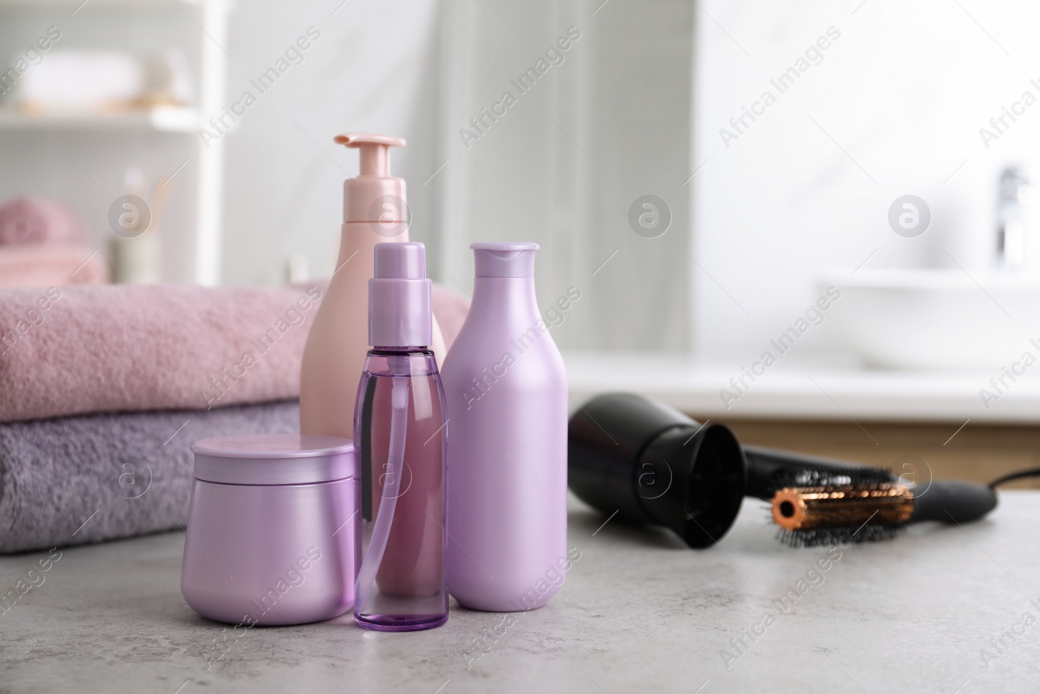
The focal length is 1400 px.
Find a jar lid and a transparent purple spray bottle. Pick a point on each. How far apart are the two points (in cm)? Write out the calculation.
Jar lid: at (273, 459), depth ≈ 64.1 cm
Transparent purple spray bottle: at (400, 454), depth ≈ 65.0 cm
Difference across the image ≈ 5.8 cm
Depth difference = 65.0 - 64.1 = 0.9 cm
Total distance = √(difference across the image² + depth difference²) = √(5.8² + 0.9²) = 5.9 cm
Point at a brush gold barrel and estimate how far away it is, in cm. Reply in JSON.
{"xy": [842, 506], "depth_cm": 81.3}
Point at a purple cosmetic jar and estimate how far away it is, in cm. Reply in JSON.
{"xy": [270, 530], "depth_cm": 64.2}
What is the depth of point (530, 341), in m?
0.68
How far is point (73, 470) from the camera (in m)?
0.78
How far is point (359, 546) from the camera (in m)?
0.66
